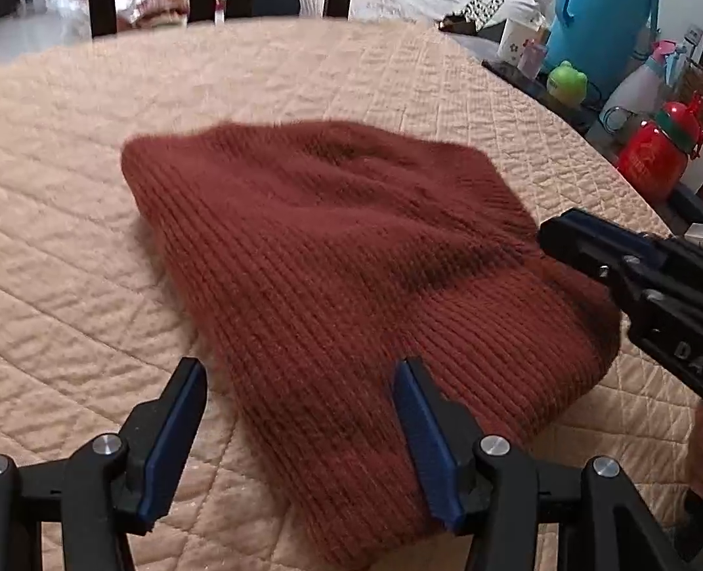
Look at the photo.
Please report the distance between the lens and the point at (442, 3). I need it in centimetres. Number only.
160.9
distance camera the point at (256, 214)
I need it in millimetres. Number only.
148
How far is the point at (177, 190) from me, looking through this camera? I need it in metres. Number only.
0.150
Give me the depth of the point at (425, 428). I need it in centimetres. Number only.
9.4
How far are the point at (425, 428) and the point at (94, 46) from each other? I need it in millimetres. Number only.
439
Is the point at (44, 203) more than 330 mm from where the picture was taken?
no
